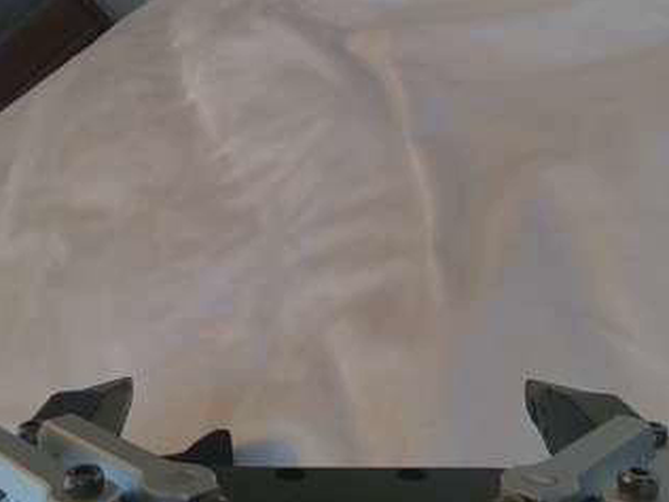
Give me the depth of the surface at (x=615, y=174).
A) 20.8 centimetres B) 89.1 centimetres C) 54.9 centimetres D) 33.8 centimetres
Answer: D
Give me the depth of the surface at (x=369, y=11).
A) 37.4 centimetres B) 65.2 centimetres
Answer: B
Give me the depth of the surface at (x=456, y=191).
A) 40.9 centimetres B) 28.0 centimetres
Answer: A
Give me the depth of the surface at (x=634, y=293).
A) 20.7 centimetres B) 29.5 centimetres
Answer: B
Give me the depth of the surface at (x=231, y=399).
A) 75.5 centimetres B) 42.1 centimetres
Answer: B
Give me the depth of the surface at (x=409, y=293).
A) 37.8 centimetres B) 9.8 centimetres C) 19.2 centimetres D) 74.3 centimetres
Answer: A
